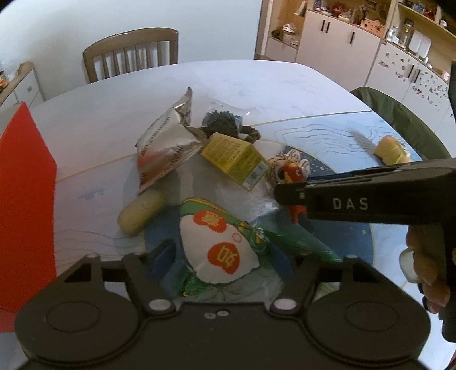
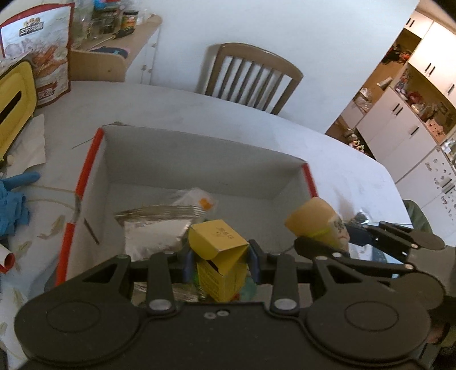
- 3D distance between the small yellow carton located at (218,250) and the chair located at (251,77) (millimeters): 1091
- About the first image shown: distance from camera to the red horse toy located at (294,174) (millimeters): 188
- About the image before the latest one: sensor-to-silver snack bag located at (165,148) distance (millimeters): 184
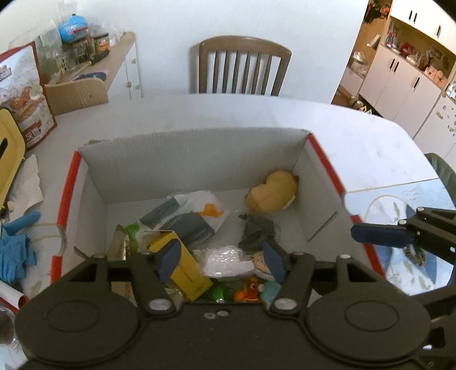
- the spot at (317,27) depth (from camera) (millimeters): 827
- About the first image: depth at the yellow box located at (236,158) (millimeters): 166
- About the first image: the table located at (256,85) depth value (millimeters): 384
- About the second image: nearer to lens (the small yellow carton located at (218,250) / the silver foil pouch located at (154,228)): small yellow carton
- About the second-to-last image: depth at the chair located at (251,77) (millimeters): 988
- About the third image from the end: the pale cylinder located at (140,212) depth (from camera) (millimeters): 178
